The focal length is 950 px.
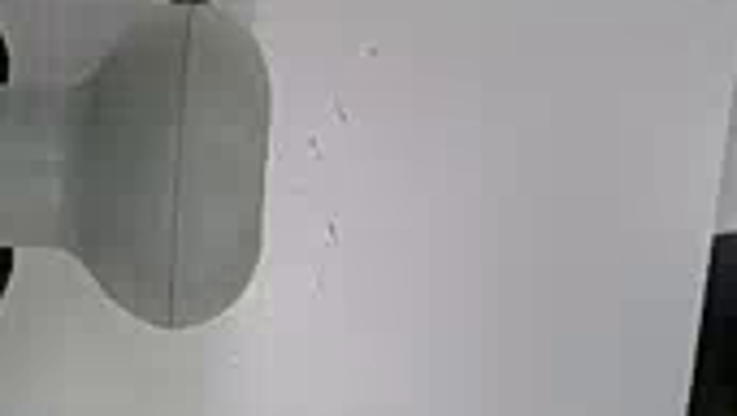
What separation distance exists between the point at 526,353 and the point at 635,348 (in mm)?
70

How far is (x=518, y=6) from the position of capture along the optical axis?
32.3 centimetres

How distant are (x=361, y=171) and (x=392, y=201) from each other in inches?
0.69

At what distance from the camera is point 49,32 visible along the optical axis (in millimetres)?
224

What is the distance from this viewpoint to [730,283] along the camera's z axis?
197.1cm

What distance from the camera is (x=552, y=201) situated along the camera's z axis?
358 millimetres

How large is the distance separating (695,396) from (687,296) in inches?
66.22

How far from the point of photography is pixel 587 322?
390 millimetres

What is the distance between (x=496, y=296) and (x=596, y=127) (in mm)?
76

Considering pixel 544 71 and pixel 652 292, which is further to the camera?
pixel 652 292

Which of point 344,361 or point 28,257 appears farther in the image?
point 344,361

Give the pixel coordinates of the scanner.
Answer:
(175, 166)

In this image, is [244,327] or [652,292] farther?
[652,292]

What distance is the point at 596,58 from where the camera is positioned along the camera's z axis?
35.4 cm

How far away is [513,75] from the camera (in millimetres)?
330

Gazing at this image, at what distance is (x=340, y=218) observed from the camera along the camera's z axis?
0.30 metres

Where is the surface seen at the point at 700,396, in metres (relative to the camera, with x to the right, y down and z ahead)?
(0.676, 0.385, 2.002)

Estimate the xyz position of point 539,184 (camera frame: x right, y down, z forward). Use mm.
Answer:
(62, -9, 351)
